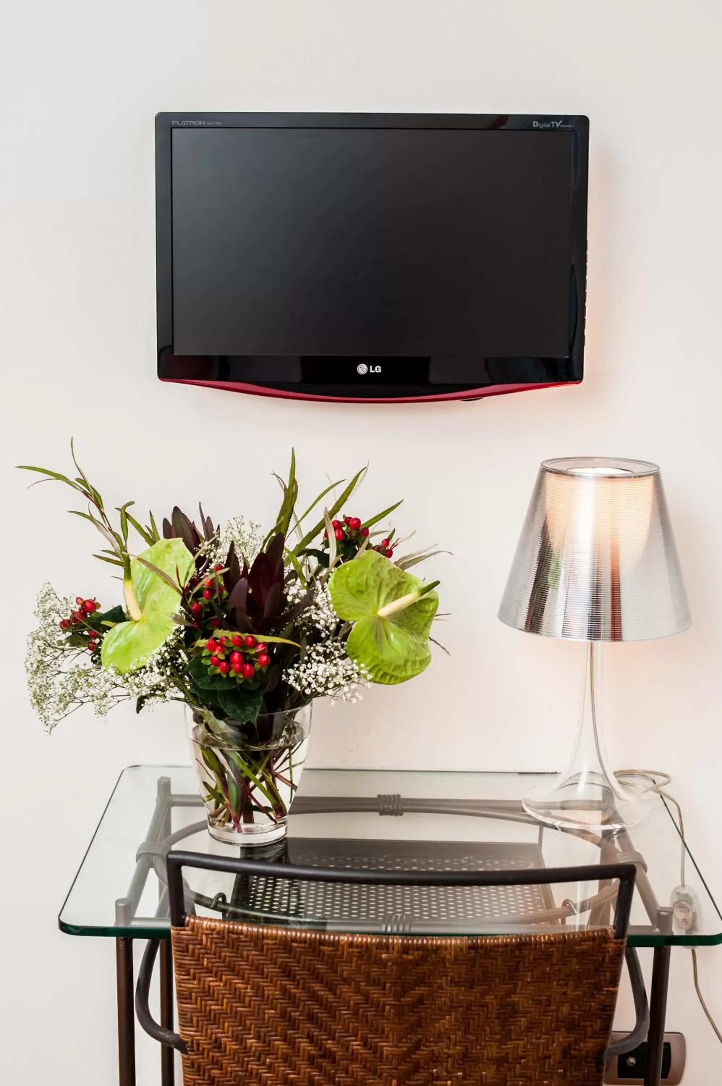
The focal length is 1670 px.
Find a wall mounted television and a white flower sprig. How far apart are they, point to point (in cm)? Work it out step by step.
Wall mounted television: at (372, 253), depth ≈ 202.2 cm
White flower sprig: at (88, 677), depth ≈ 185.2 cm
Difference in the image plane ≈ 59.2 cm
Depth difference = 202.2 - 185.2 = 17.0 cm
Distance = sqrt(difference in the image plane^2 + depth difference^2) = sqrt(59.2^2 + 17.0^2) = 61.6 cm
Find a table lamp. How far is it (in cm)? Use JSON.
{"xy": [593, 603], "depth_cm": 192.0}
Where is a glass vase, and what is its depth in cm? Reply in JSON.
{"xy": [249, 772], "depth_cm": 189.8}
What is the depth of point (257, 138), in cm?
199.6
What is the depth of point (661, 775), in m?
2.144
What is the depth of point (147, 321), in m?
2.078
